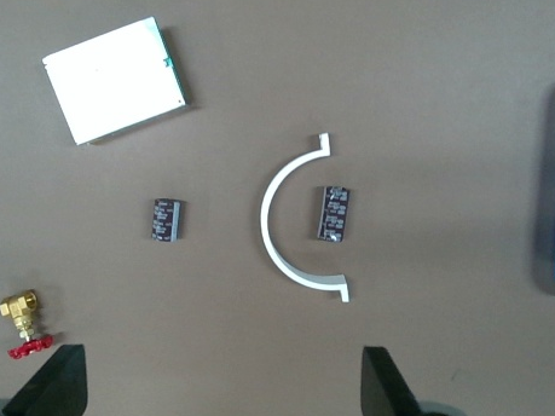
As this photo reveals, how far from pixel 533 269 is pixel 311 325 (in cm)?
28.2

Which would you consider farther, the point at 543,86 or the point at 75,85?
the point at 543,86

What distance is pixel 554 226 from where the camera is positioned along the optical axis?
0.585 metres

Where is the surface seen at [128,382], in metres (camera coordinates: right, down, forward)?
(-0.190, 0.223, 0.592)

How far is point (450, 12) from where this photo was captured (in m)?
0.535

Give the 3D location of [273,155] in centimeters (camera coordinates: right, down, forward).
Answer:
(-0.5, -6.2, 55.2)

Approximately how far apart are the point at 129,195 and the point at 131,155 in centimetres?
4.8

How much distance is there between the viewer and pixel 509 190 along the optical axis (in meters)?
0.574

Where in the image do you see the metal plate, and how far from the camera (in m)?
[114, 80], 0.493 m

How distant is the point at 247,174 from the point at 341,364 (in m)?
0.268

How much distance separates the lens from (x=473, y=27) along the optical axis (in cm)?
53.9

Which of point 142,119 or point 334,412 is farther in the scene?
point 334,412

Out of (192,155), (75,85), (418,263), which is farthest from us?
(418,263)

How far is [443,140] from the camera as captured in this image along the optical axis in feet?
1.837

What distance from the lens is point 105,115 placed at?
0.500m

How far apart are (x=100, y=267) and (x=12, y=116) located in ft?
0.679

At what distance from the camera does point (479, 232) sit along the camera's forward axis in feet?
1.906

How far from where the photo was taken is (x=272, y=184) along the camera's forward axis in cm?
53.7
